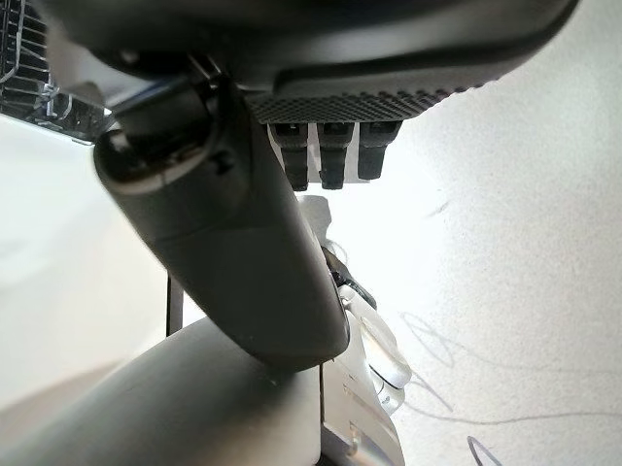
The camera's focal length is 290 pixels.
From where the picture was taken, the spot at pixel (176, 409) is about 2.8 inches away.
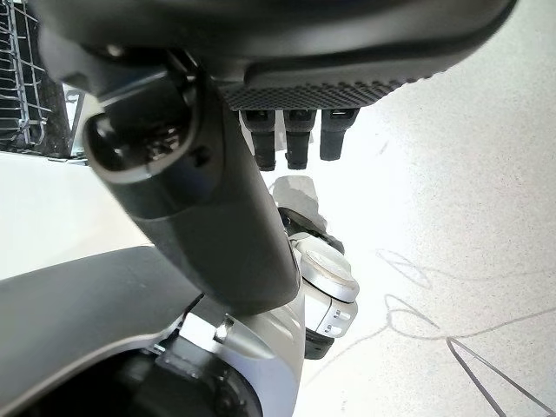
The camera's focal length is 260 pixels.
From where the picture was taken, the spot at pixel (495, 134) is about 24.4 inches away.
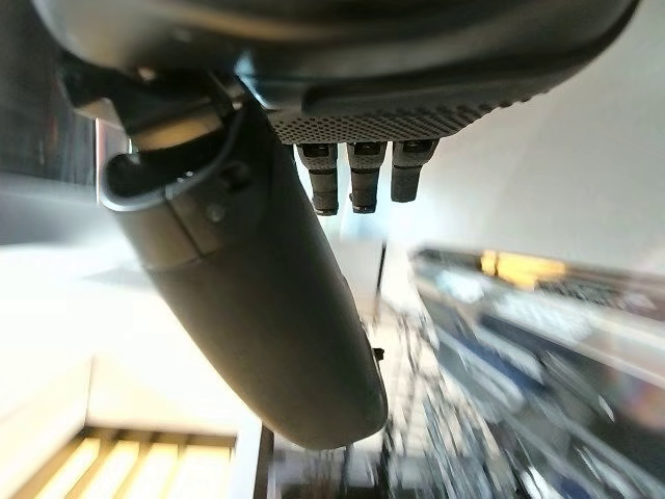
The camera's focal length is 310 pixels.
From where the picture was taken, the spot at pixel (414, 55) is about 1.9 inches away.
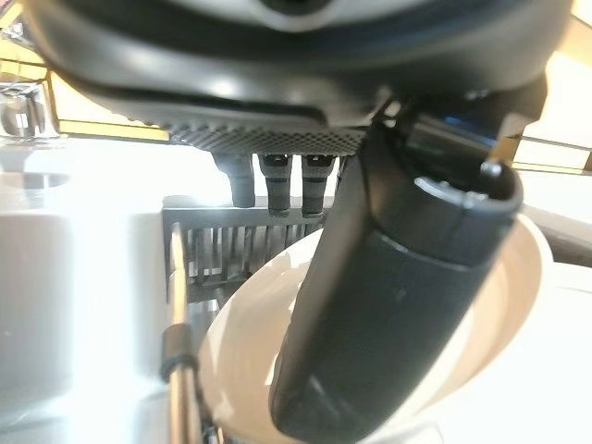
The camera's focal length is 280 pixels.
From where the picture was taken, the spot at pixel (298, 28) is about 1.6 inches away.
